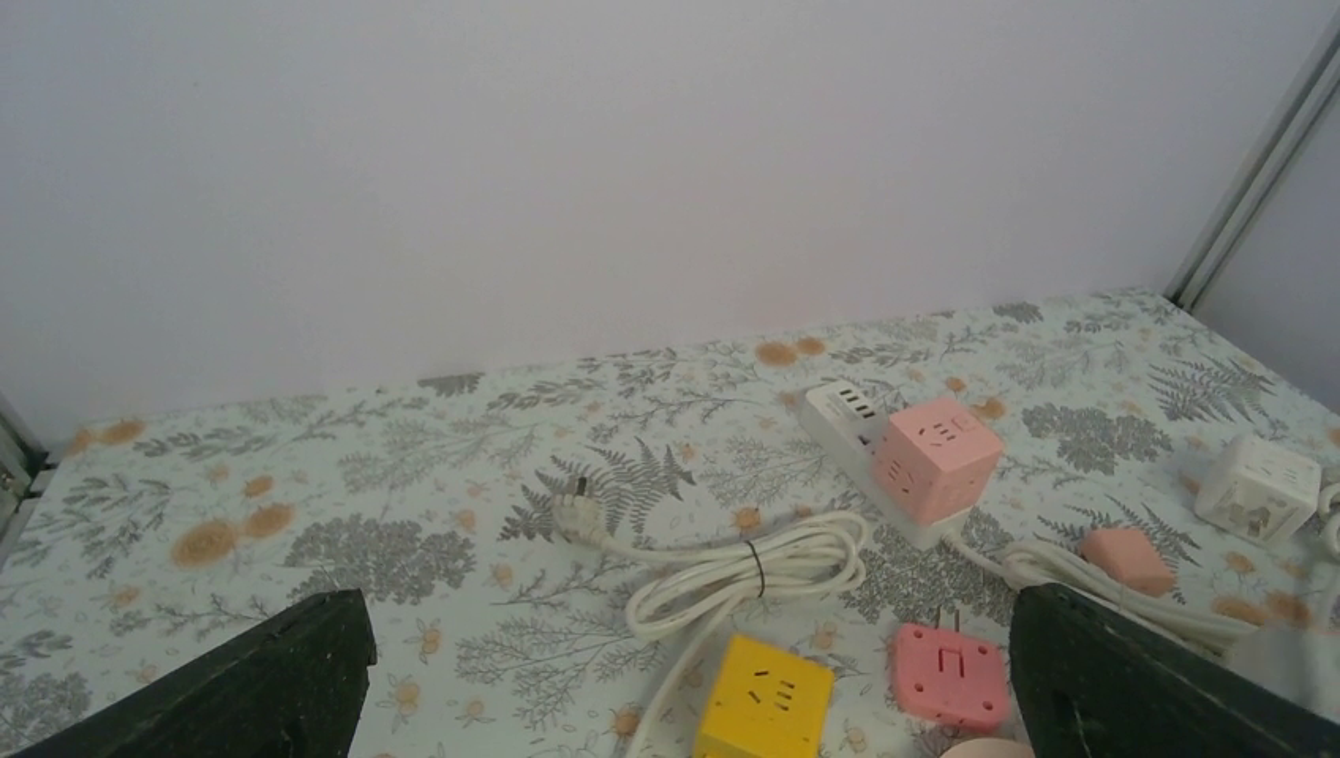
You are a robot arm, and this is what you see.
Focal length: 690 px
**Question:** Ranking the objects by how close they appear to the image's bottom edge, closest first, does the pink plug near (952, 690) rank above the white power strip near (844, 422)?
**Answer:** yes

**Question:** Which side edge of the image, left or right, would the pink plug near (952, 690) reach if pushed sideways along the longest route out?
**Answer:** left

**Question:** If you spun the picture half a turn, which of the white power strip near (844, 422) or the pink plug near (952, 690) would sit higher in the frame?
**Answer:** the pink plug

